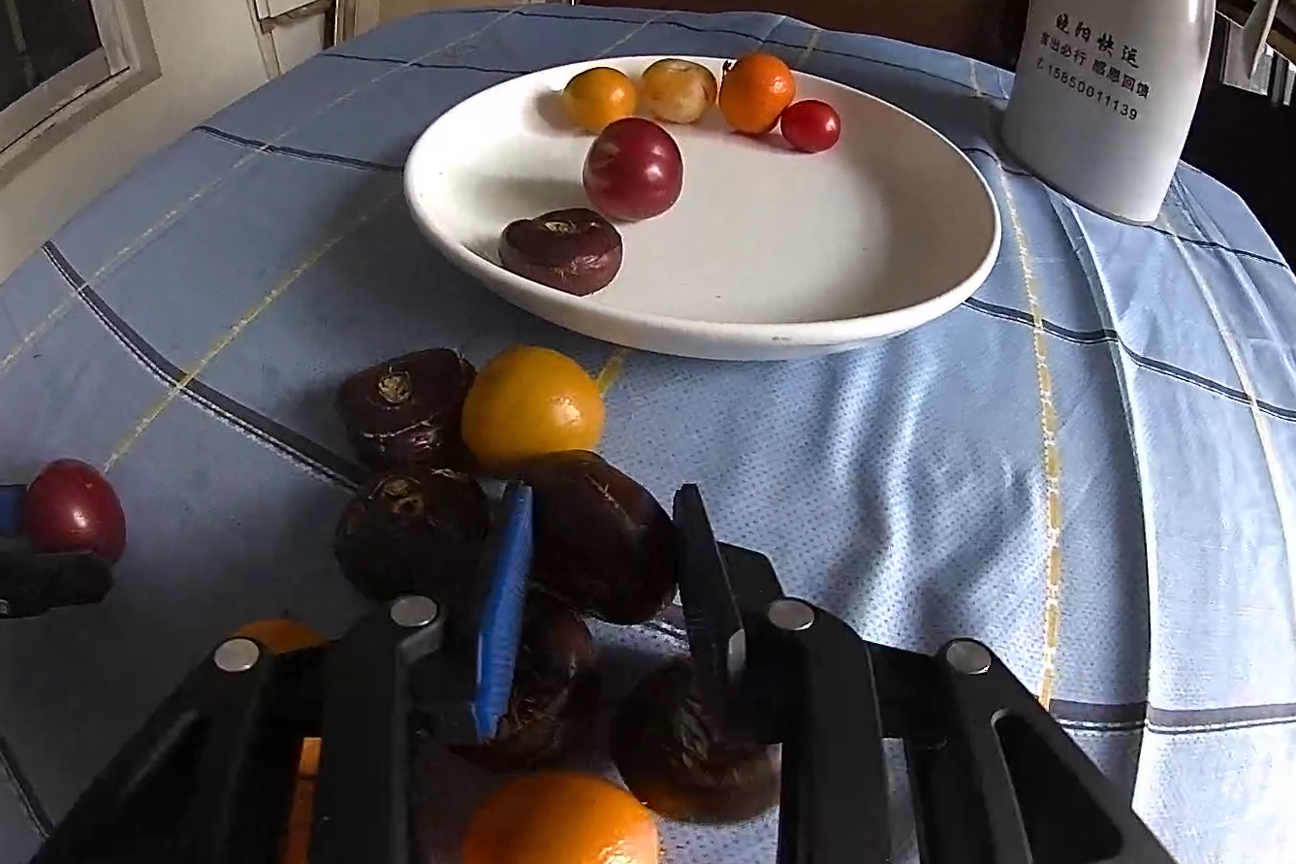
The distance of the plate @ x=781, y=252 from the red fruit @ x=636, y=160 is about 69 mm.
The depth at the white jug is 263 mm.
The physical width of the red fruit @ x=636, y=160 comes out to 39 mm.
Measured in 3D, the distance from the dark chestnut @ x=571, y=252 to the white jug @ x=1066, y=94 is 332 mm.
Of the plate and the dark chestnut @ x=571, y=252, the one with the larger depth is the plate.
